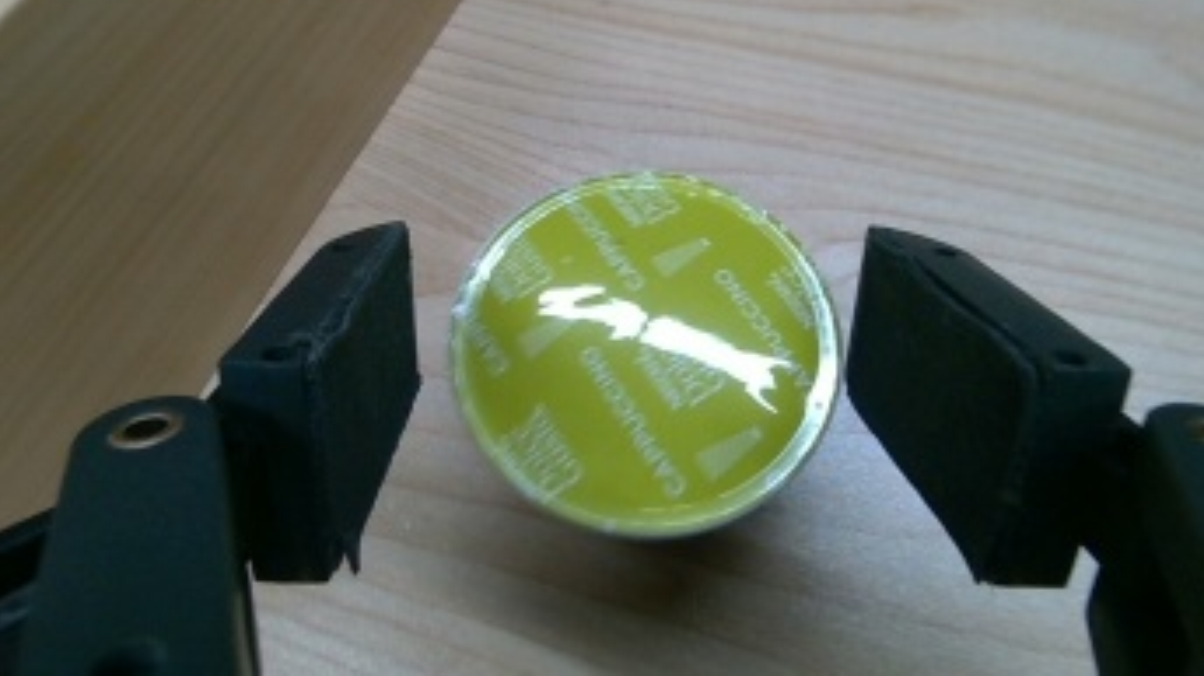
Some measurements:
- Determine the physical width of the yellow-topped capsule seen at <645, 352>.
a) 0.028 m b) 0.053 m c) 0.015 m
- b) 0.053 m
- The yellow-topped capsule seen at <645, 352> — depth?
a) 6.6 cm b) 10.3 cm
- b) 10.3 cm
